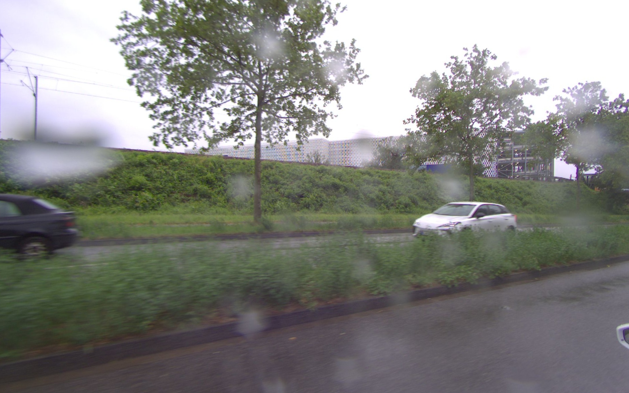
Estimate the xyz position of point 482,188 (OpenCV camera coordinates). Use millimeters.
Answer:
(23769, -1135, 46102)

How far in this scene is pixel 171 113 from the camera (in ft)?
44.6

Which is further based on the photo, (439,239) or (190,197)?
(190,197)

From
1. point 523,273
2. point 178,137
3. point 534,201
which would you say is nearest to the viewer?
point 523,273

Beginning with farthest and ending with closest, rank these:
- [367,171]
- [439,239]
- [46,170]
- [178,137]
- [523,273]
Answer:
[367,171], [46,170], [178,137], [523,273], [439,239]

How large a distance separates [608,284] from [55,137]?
33763 mm

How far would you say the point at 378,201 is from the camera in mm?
34497

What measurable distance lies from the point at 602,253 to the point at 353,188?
2699 centimetres

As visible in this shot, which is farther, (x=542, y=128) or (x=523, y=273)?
(x=542, y=128)

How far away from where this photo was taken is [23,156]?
23.5 m

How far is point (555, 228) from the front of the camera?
31.9ft

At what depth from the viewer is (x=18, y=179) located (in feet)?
70.7

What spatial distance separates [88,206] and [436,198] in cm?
3768

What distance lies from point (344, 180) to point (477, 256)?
2800cm

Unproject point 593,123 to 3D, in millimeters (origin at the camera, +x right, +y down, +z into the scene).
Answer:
(23136, -5831, 26983)

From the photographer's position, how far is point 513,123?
73.3 ft

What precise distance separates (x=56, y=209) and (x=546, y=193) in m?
64.3

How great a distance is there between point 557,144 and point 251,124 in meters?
28.5

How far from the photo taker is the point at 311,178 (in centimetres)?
3397

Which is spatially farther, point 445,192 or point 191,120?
point 445,192

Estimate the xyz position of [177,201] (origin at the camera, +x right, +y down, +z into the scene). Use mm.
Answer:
(-10284, 357, 24636)

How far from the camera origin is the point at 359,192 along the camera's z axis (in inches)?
1354

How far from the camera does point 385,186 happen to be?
36993mm
